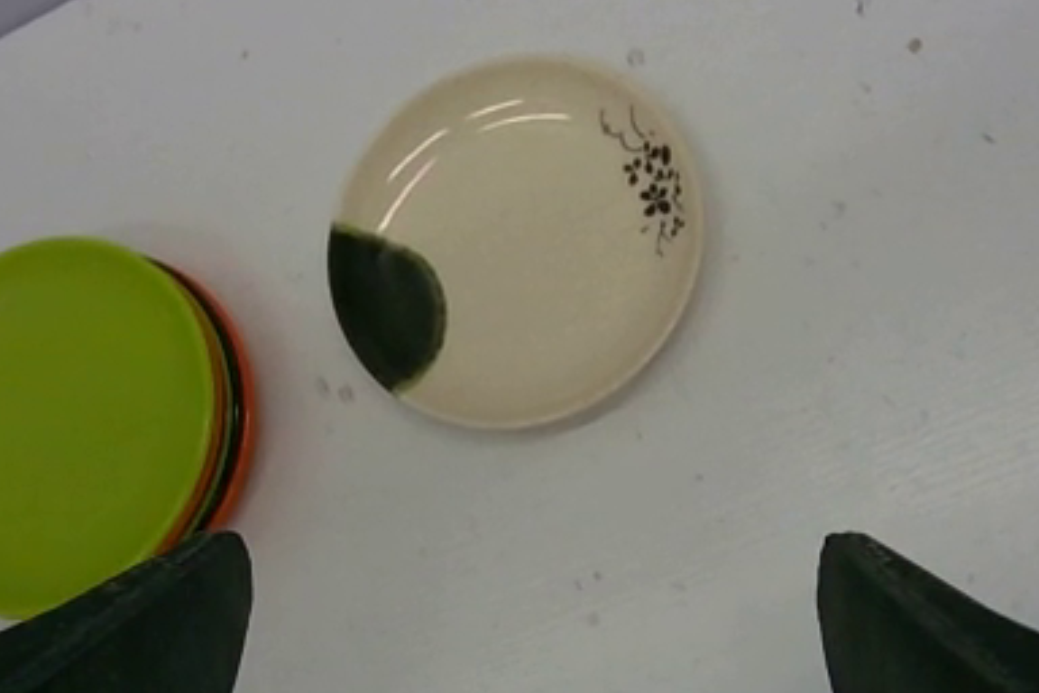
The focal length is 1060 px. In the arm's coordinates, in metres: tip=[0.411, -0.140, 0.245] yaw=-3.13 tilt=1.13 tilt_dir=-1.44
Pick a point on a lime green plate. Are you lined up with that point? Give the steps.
Lime green plate: pixel (36, 412)
Going straight down, the gripper lands at: (716, 633)
Gap right in the picture ≈ -0.271 m
Gap up in the picture ≈ 0.090 m
Picture right, in the arm's axes = (cos(yaw), sin(yaw)) = (cos(-3.13), sin(-3.13)) = (-1.000, -0.012)
Picture up, in the arm's axes = (-sin(yaw), cos(yaw)) = (0.012, -1.000)
Move = gap right × picture right + gap up × picture up = -0.271 × (-1.000, -0.012) + 0.090 × (0.012, -1.000) = (0.272, -0.087) m
New position = tip + move = (0.411, -0.140) + (0.272, -0.087) = (0.683, -0.227) m
Distance to move = √(0.272² + (-0.087)²) = 0.286 m
Lined up (within 0.02 m)? 0.286 ≥ 0.02, so no
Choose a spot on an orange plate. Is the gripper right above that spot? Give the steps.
Orange plate: pixel (250, 423)
Going straight down, the gripper lands at: (716, 633)
Gap right in the picture ≈ -0.181 m
Gap up in the picture ≈ 0.083 m
Picture right, in the arm's axes = (cos(yaw), sin(yaw)) = (cos(-3.13), sin(-3.13)) = (-1.000, -0.012)
Picture up, in the arm's axes = (-sin(yaw), cos(yaw)) = (0.012, -1.000)
Move = gap right × picture right + gap up × picture up = -0.181 × (-1.000, -0.012) + 0.083 × (0.012, -1.000) = (0.182, -0.081) m
New position = tip + move = (0.411, -0.140) + (0.182, -0.081) = (0.593, -0.221) m
Distance to move = √(0.182² + (-0.081)²) = 0.199 m
Lined up (within 0.02 m)? 0.199 ≥ 0.02, so no
